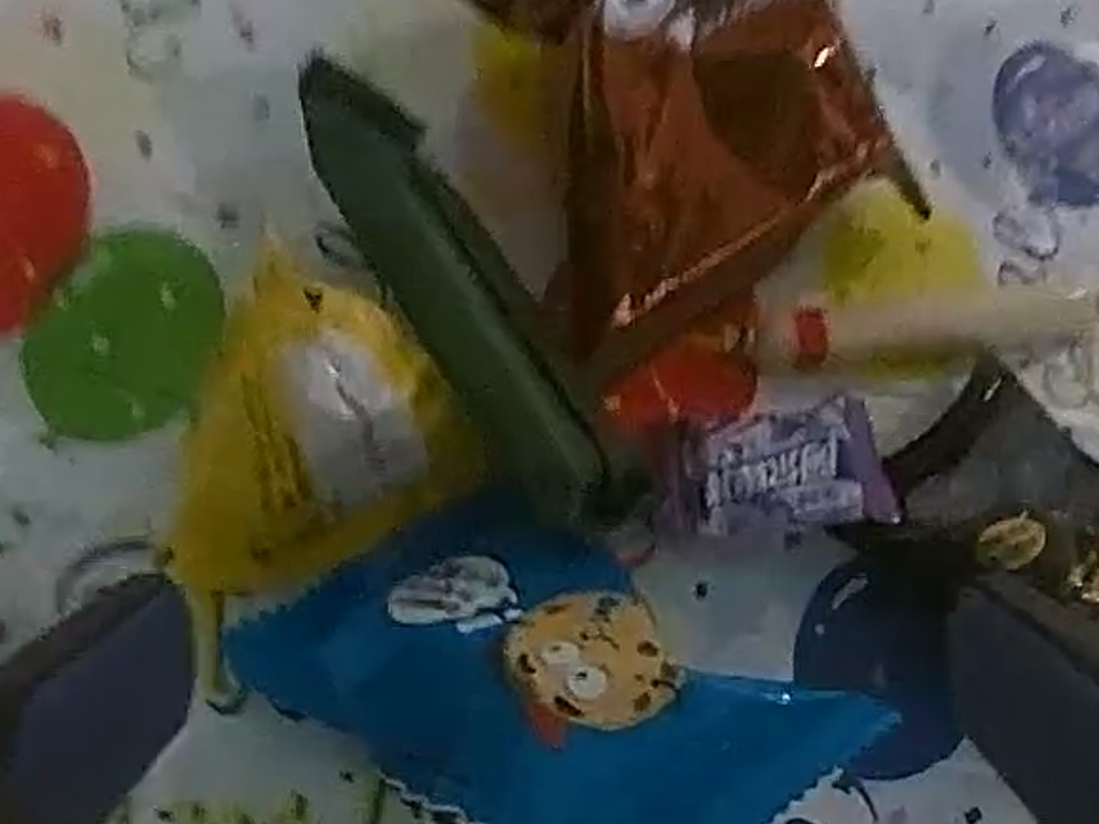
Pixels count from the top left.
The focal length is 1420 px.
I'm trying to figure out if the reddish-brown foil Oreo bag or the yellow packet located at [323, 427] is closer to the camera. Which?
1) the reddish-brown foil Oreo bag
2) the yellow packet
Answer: 2
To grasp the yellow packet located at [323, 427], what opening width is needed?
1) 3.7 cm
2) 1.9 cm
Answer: 1
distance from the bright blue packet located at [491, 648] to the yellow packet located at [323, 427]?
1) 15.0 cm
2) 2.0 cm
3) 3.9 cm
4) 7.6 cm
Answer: 3
